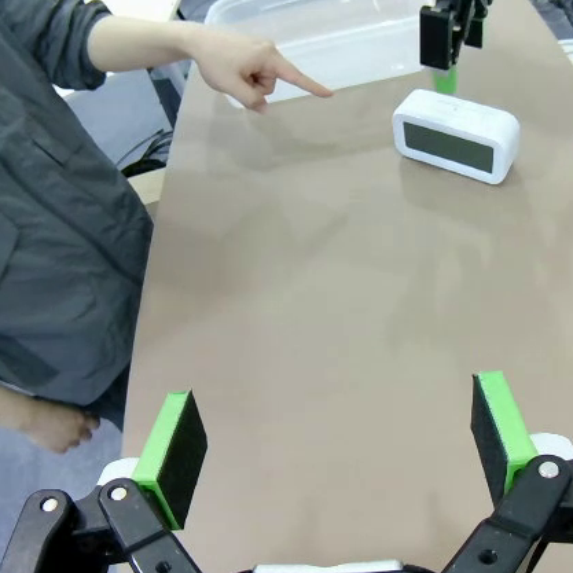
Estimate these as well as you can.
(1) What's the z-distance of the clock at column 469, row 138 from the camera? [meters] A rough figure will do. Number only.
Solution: 0.50
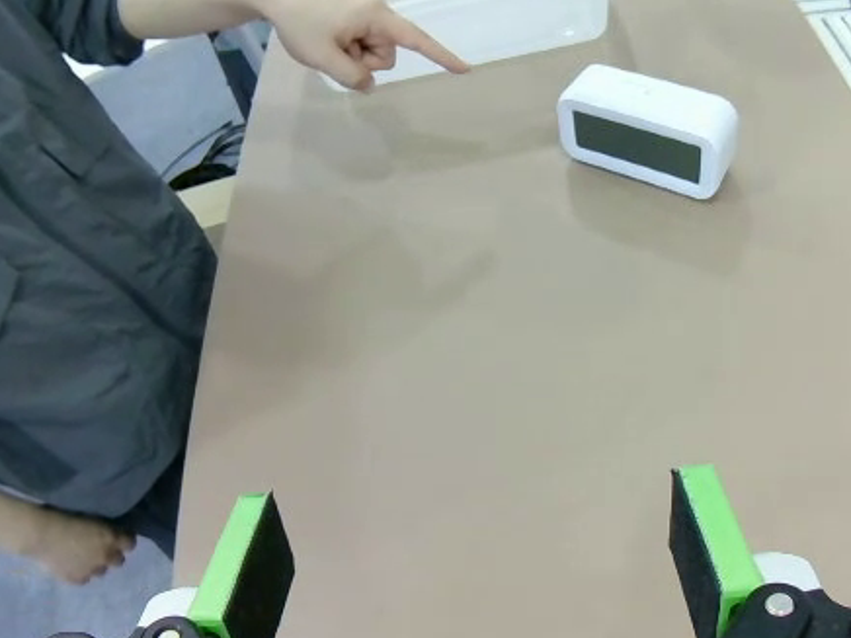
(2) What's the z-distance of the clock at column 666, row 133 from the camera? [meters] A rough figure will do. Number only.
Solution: 0.50
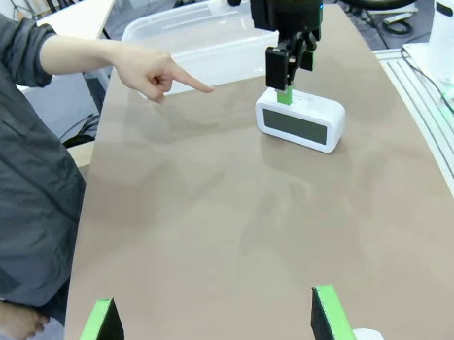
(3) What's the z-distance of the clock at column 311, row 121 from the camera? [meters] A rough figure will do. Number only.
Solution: 0.50
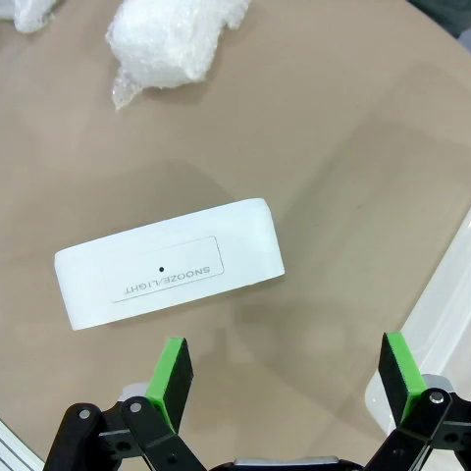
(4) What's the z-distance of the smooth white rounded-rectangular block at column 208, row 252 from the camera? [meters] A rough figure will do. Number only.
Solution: 0.19
